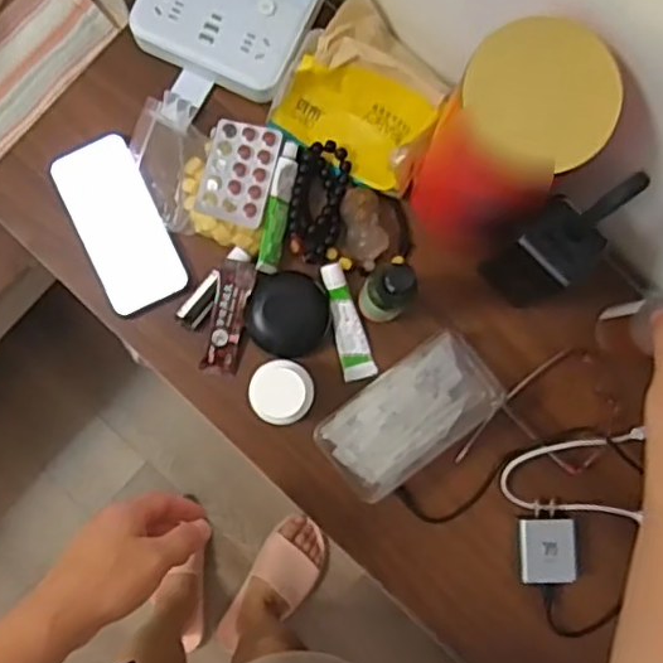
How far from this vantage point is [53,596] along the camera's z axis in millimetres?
379

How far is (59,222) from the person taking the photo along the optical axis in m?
0.658

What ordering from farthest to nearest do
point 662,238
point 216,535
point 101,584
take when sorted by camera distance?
1. point 216,535
2. point 662,238
3. point 101,584

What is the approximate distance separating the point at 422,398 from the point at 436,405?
1.5cm

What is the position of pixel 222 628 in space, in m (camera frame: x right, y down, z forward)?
(-0.175, 0.477, 1.148)

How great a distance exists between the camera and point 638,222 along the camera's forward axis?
0.614m

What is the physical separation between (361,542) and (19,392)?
2.880 ft

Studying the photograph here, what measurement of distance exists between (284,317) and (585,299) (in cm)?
26.1

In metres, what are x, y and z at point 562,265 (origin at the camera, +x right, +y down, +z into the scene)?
(0.159, -0.045, 0.528)

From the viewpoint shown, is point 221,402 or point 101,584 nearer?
point 101,584

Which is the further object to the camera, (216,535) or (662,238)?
(216,535)

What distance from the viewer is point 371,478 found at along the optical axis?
0.591m

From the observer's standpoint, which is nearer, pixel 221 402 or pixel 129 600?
pixel 129 600

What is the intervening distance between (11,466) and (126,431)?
0.303 m

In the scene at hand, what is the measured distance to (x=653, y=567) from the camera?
1.248ft

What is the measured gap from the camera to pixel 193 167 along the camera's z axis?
64.1 cm

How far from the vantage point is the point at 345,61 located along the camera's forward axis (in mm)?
610

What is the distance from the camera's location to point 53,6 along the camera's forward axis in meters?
0.725

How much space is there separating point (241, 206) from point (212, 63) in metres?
0.129

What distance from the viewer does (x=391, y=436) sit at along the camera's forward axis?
1.944 feet

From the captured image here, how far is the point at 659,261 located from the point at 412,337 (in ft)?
0.700

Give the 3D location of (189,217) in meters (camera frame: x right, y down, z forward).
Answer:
(-0.122, -0.097, 0.632)

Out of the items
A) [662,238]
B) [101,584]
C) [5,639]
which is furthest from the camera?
[662,238]
